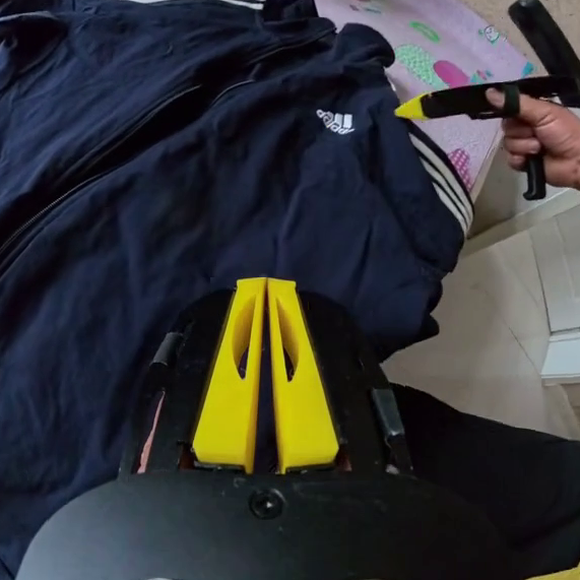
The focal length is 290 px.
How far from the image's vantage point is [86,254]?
0.559 feet

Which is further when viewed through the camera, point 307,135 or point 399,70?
point 399,70

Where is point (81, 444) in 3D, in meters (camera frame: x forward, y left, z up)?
(0.143, 0.138, -0.104)

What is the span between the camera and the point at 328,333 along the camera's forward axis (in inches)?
3.74

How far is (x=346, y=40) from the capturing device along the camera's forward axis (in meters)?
0.282

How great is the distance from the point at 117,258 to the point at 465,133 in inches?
19.32

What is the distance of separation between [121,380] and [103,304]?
52 mm

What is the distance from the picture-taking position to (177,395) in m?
0.072

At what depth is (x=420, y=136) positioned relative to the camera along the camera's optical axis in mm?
290

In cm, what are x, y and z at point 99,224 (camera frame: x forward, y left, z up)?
(17.6, 13.8, 4.7)

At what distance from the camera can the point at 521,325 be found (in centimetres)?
138.8

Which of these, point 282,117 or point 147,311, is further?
point 282,117

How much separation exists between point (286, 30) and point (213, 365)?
16.22 inches

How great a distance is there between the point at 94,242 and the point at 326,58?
1.101 feet

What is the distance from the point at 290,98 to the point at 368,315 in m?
0.223

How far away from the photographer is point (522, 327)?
1.389m

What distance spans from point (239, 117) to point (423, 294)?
220 millimetres

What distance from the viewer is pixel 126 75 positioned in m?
0.223

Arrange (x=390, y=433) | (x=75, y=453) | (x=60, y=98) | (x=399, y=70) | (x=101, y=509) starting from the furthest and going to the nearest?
(x=399, y=70), (x=60, y=98), (x=75, y=453), (x=390, y=433), (x=101, y=509)

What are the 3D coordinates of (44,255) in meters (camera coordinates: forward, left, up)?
(0.158, 0.176, 0.024)

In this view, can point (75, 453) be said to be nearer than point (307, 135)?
Yes

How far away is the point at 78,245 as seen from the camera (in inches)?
6.68

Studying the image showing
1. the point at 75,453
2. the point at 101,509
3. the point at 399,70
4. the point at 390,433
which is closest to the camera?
the point at 101,509
